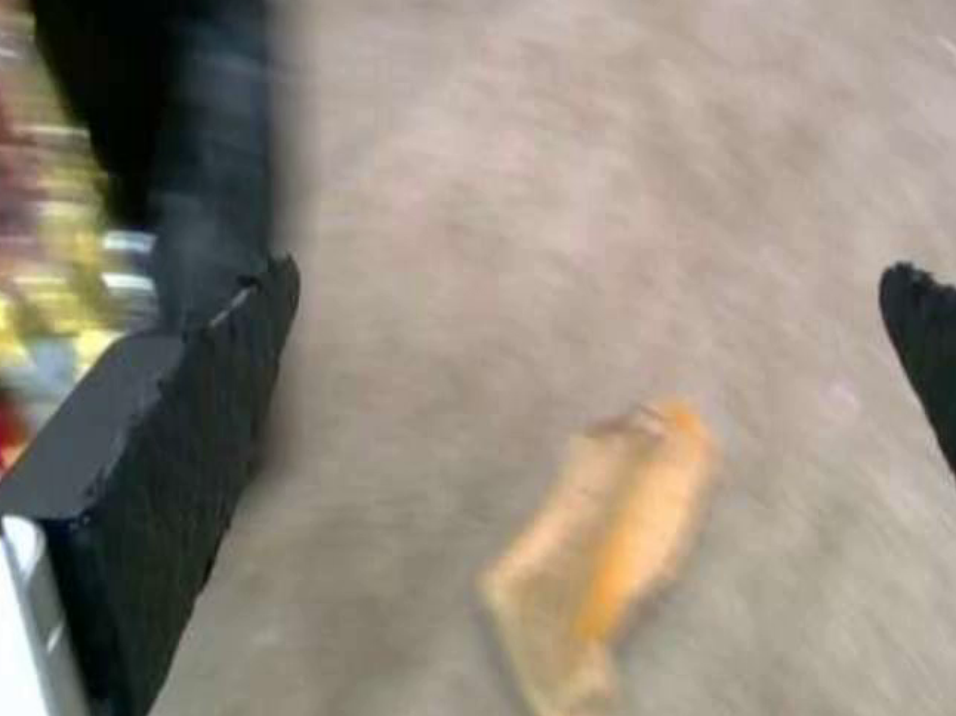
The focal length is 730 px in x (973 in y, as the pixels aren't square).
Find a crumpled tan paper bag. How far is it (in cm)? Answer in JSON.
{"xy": [600, 556], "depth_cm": 44.8}
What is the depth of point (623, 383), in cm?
53.2
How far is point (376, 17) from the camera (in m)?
0.734
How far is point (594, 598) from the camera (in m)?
0.441
